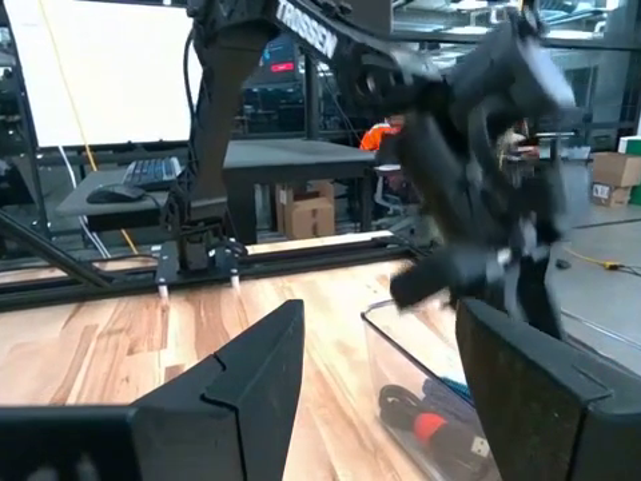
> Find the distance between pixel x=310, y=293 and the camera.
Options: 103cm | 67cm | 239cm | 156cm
67cm
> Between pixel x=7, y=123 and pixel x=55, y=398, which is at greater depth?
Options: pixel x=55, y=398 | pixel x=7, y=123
pixel x=7, y=123
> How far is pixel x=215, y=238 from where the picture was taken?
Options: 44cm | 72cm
72cm
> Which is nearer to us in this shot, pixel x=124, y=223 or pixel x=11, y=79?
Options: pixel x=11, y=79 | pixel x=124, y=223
pixel x=124, y=223
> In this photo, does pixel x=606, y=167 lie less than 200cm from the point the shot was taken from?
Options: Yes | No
No
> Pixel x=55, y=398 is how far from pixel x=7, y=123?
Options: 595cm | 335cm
335cm
